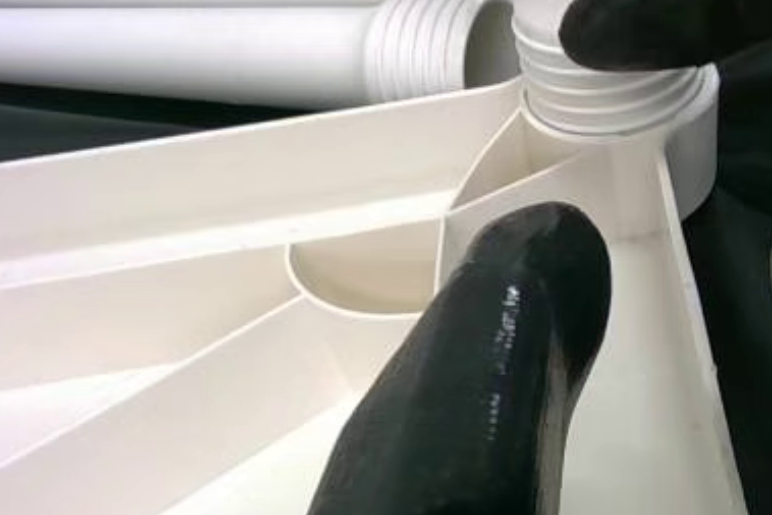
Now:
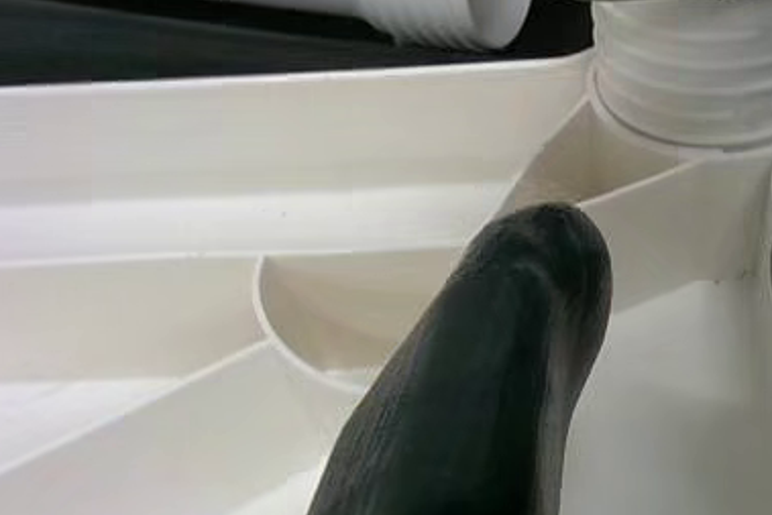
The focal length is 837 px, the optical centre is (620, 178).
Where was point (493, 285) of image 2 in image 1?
on the gripper
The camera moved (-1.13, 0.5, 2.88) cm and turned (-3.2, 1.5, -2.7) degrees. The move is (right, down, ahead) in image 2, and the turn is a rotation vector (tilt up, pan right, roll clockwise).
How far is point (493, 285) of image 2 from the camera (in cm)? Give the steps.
Match in image 1: it moves with the camera, so can't triangulate
Estimated depth ≈ 7.4 cm
